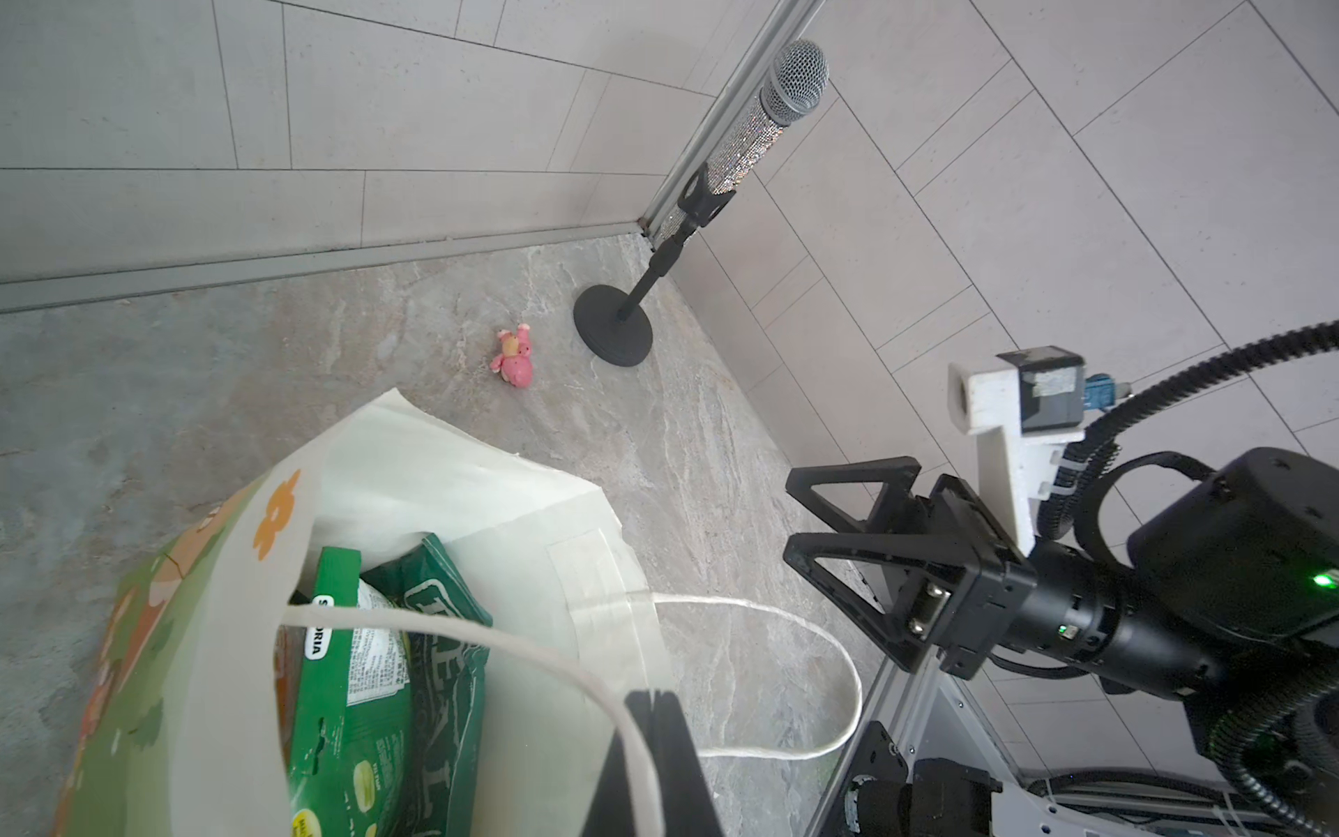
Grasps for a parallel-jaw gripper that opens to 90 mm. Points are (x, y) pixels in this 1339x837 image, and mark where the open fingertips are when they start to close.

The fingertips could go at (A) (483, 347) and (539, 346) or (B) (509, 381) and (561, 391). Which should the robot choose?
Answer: A

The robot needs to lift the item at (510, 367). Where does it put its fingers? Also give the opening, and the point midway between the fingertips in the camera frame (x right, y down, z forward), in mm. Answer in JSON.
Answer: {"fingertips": [[488, 349], [537, 368]], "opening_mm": 55, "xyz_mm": [-149, -88, 514]}

